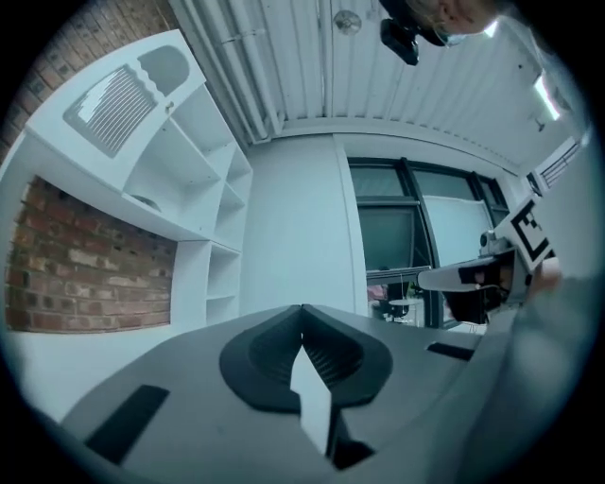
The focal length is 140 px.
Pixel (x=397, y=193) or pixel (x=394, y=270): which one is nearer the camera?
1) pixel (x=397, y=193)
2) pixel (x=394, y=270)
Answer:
2
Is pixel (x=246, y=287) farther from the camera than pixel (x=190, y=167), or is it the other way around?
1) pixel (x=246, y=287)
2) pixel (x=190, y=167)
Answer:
1
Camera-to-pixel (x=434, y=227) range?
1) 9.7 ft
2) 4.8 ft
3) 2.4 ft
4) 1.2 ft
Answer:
2
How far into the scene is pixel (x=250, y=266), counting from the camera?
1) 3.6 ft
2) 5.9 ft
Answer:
1
